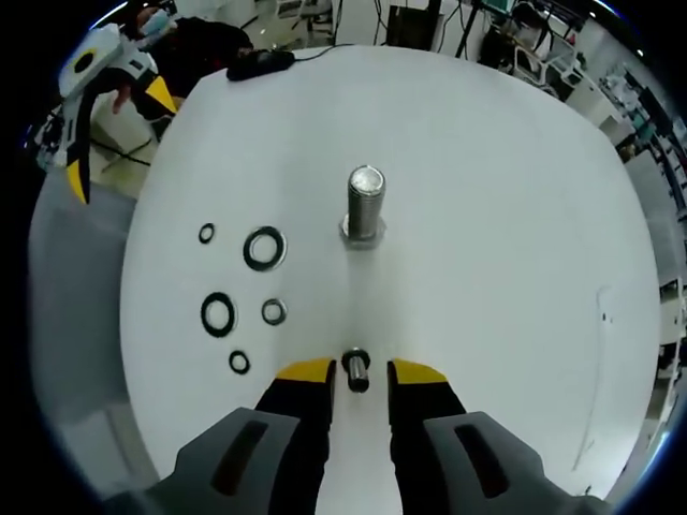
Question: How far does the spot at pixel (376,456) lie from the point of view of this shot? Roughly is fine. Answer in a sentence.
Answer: It's 124 mm away.

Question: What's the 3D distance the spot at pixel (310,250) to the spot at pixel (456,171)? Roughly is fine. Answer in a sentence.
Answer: My estimate is 149 mm.

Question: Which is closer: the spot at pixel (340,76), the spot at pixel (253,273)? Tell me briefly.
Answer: Should be the spot at pixel (253,273).

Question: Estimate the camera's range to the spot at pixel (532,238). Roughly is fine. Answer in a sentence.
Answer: The camera is 168 mm from the spot at pixel (532,238).

